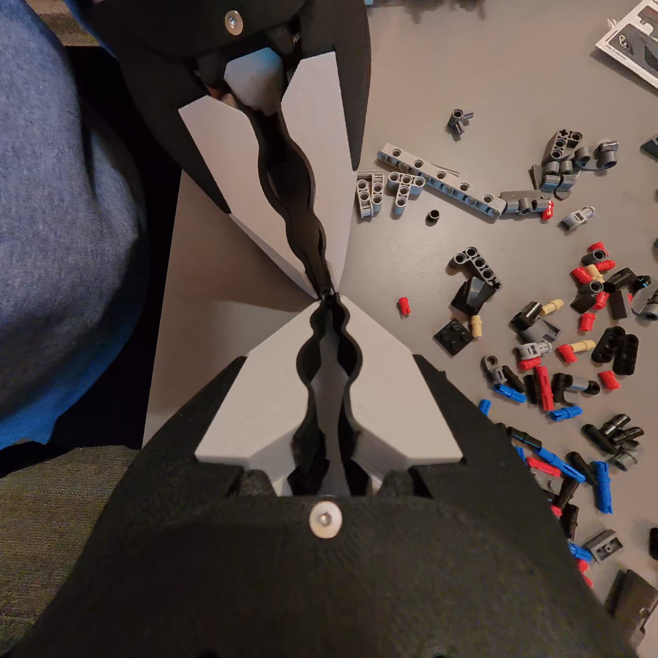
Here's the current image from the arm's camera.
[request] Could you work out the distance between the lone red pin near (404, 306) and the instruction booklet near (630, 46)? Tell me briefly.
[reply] About 24.1 centimeters apart.
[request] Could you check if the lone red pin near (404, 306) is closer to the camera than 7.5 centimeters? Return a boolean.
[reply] false
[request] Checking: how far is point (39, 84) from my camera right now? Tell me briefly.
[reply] Approximately 16.6 centimeters.
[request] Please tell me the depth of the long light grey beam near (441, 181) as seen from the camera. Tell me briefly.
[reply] Depth: 17.3 centimeters.
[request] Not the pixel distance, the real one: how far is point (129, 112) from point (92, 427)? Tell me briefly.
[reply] The distance is about 33.3 centimeters.
